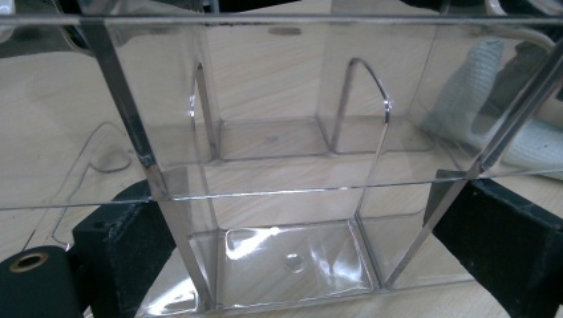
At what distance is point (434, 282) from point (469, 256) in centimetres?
7.0

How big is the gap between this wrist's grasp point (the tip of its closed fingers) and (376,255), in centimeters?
6.5

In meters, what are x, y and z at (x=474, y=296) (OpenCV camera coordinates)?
(0.093, 0.066, 0.137)

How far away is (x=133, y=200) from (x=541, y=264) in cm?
9.7

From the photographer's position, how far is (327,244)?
0.155m

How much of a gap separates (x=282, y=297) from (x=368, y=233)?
6.0cm

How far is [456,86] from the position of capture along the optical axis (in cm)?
6.5

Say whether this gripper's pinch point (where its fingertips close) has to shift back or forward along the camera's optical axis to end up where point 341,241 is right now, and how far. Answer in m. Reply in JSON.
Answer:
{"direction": "forward", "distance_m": 0.044}

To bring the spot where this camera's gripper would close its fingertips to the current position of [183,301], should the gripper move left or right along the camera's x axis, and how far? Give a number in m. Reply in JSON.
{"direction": "left", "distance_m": 0.055}

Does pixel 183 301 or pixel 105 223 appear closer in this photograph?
pixel 105 223

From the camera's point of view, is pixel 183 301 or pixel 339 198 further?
pixel 339 198

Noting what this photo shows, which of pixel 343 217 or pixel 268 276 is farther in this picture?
pixel 343 217

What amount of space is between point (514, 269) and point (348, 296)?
0.080 meters

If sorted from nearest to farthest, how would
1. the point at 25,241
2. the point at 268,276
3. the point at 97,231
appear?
the point at 97,231 < the point at 268,276 < the point at 25,241

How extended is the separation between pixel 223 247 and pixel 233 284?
0.078 ft

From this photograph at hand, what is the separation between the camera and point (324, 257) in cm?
14.6

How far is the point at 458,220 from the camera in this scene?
8.6cm

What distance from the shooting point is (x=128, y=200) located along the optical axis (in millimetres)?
70

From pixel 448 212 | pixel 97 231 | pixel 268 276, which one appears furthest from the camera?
pixel 268 276

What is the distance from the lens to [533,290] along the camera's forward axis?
2.66 inches

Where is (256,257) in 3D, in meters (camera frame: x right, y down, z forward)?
(-0.012, 0.049, 0.142)

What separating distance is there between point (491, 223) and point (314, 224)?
0.325ft

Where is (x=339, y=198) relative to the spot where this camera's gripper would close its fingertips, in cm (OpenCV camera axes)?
(2.6, 1.7, 6.6)

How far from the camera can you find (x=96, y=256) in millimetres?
63

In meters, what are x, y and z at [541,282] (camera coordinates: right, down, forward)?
(0.060, 0.029, 0.066)

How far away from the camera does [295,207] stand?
175 mm

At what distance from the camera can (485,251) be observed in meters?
0.079
